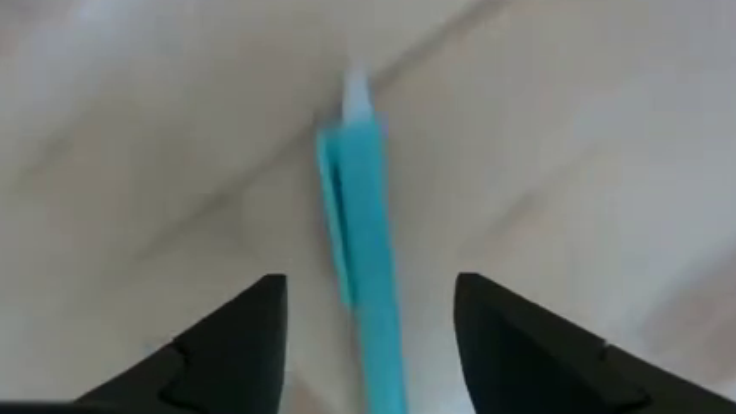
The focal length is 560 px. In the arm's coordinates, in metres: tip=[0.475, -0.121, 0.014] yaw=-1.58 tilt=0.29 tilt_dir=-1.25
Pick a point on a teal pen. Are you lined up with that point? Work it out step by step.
Teal pen: pixel (365, 277)
Going straight down, the gripper lands at: (361, 286)
Error right in the picture ~ 0.001 m
Error up in the picture ~ 0.002 m
Picture right, in the arm's axes = (cos(yaw), sin(yaw)) = (cos(-1.58), sin(-1.58)) = (-0.009, -1.000)
Picture up, in the arm's axes = (-sin(yaw), cos(yaw)) = (1.000, -0.009)
Move = error right * picture right + error up * picture up = 0.001 * (-0.009, -1.000) + 0.002 * (1.000, -0.009) = (0.002, -0.001) m
Goal = tip + move = (0.475, -0.121) + (0.002, -0.001) = (0.477, -0.122) m
Length of the move = sqrt(0.002**2 + (-0.001)**2) = 0.002 m
Lined up (within 0.02 m)? 0.002 < 0.02, so yes
